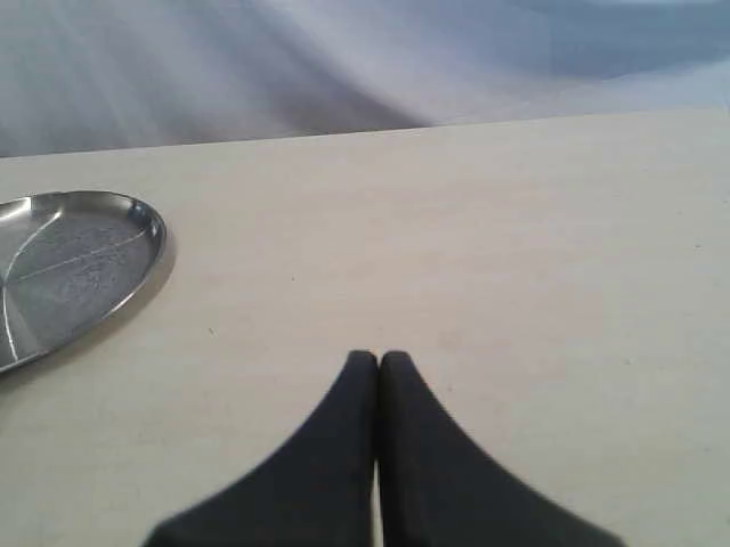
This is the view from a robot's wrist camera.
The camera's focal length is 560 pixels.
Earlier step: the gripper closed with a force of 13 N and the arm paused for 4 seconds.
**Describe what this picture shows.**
A shiny metal tray sits partly in view on a pale wooden table, with dark gripper fingers in the foreground and a pale bluish-grey backdrop behind.

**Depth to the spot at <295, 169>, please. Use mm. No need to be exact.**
638 mm

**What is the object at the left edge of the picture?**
A round metal tray

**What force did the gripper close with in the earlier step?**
The gripper closed with a force of 13 N.

